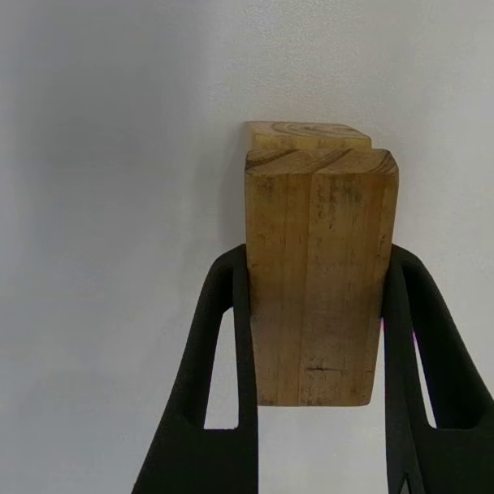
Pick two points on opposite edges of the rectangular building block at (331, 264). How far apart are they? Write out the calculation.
True span ≈ 3.7 cm
Endpoints: (247, 263), (389, 265)
Span in pixels = √((389 − 247)² + (265 − 263)²) = 142 px
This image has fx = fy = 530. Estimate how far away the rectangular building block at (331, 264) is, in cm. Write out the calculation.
Distance from the camera = focal length × true span / span in pixels = 530 × 3.7 / 142 = 13.8 cm
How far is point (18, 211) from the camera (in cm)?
17.6
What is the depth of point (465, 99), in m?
0.18
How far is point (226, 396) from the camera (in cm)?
20.9
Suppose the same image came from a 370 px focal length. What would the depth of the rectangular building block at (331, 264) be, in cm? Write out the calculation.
Distance from the camera = focal length × true span / span in pixels = 370 × 3.7 / 142 = 9.6 cm
